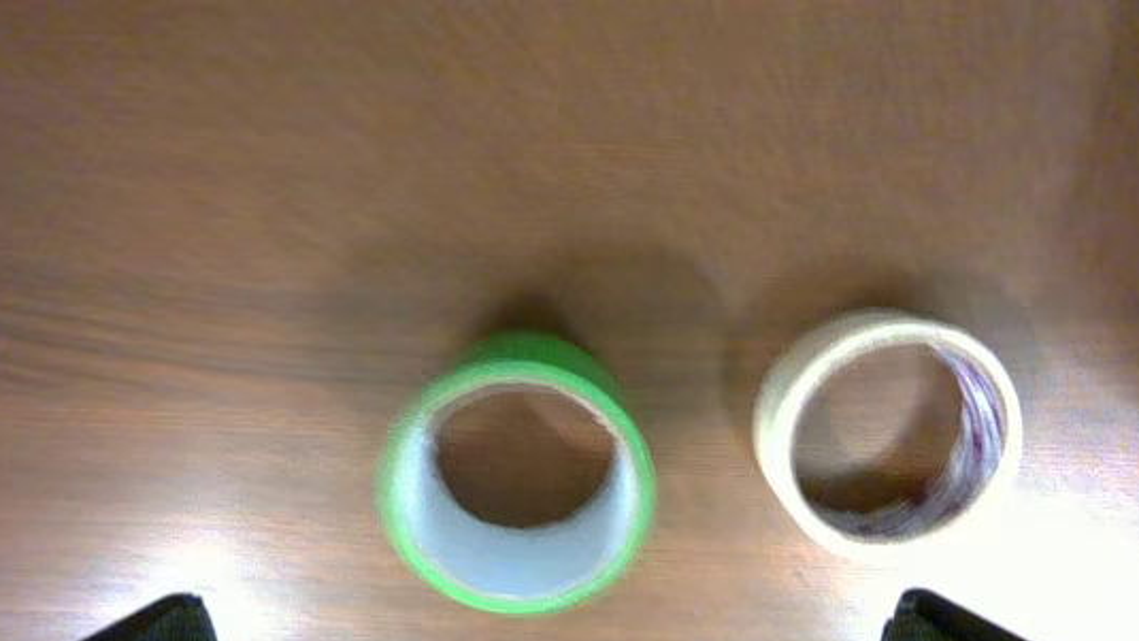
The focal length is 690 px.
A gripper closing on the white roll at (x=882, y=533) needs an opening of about 0.089 metres.
